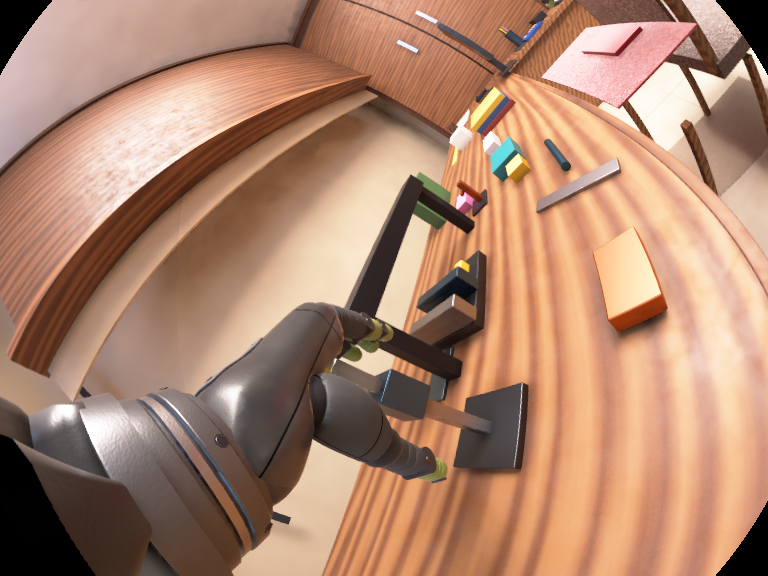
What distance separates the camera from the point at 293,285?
1.090 metres

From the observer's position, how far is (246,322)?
3.019ft

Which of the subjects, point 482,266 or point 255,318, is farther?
point 255,318

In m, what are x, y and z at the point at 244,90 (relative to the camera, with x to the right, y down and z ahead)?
(-0.713, -1.009, 0.953)

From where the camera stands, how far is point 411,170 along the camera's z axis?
203.1 centimetres

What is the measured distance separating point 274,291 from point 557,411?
1.047 m

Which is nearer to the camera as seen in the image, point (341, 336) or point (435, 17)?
point (341, 336)

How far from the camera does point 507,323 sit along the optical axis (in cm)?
35.9

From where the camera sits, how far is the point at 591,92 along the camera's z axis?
0.323 metres

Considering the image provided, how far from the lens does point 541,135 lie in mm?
500

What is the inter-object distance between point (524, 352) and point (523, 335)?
0.087 feet

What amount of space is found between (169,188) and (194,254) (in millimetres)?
377

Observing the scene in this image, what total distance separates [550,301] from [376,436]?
30.0 centimetres

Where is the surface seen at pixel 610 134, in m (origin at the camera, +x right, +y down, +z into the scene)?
(0.375, -0.254, 0.269)

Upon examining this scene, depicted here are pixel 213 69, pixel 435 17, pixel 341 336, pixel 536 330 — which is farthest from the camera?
pixel 435 17

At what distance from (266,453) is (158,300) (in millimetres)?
1108

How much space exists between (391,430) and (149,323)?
3.537 ft

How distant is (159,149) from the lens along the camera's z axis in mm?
591

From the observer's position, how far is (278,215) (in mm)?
1225

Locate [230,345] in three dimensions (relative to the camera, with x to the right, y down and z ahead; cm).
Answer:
(-56.7, 21.3, 85.0)

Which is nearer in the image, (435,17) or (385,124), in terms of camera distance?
(435,17)

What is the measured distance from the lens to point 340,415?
89mm

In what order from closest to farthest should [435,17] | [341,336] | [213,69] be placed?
[341,336] → [213,69] → [435,17]
